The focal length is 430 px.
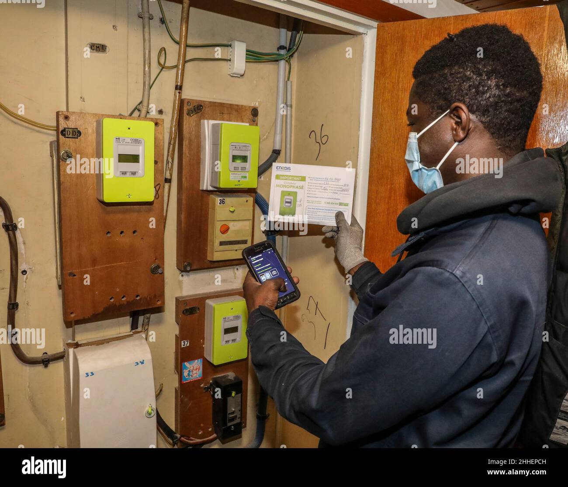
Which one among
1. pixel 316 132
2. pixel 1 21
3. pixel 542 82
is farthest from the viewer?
pixel 316 132

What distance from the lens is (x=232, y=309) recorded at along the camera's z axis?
70.3 inches

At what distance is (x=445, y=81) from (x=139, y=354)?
131 cm

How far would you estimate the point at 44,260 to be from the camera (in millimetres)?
1488

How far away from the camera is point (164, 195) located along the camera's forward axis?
5.35ft

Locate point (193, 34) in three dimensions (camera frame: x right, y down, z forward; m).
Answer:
(-0.34, -0.79, 1.64)

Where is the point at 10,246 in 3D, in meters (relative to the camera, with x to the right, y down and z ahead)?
(-0.89, 0.01, 1.40)

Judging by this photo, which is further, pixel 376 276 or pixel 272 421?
pixel 272 421

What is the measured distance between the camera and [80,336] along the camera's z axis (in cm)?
157

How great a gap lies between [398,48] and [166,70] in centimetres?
83

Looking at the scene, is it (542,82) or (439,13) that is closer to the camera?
(542,82)

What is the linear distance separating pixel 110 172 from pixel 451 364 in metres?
1.16

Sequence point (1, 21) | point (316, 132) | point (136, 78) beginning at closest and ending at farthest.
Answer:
point (1, 21), point (136, 78), point (316, 132)

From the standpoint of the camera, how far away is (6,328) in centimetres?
145

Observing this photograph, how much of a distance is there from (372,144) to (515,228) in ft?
2.78

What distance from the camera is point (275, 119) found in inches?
75.4

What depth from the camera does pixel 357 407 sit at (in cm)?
81

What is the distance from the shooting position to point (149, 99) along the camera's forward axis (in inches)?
62.1

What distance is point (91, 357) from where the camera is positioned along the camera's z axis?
148 cm

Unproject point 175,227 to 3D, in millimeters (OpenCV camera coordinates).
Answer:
(-436, -63, 1744)

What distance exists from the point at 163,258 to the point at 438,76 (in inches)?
44.5
